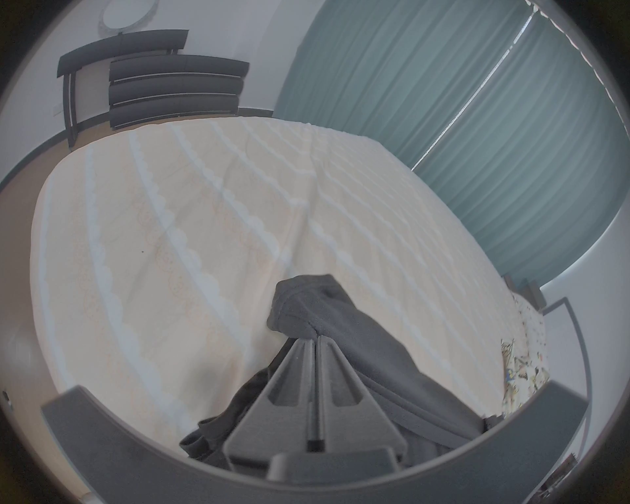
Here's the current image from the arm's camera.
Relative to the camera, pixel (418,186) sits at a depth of 718 mm.
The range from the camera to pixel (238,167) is 230 mm.
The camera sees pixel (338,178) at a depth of 341 mm.
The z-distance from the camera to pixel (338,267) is 202 mm.
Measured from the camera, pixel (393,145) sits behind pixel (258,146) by 952 mm.
